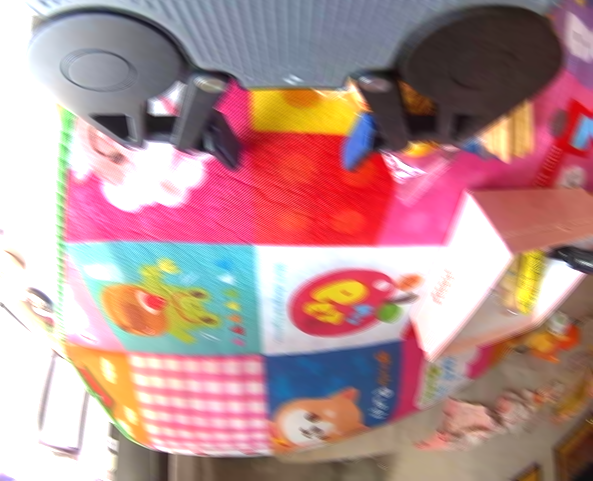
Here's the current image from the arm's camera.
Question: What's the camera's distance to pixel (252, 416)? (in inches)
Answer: 12.8

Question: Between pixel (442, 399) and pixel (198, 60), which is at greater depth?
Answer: pixel (442, 399)

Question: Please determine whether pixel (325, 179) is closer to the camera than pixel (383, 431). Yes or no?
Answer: yes

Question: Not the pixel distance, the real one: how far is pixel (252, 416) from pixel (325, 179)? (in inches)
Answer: 13.3

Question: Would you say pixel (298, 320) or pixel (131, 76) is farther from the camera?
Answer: pixel (298, 320)

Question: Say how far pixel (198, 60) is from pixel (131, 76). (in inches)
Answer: 0.7

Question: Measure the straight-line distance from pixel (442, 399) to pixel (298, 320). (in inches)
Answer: 39.9

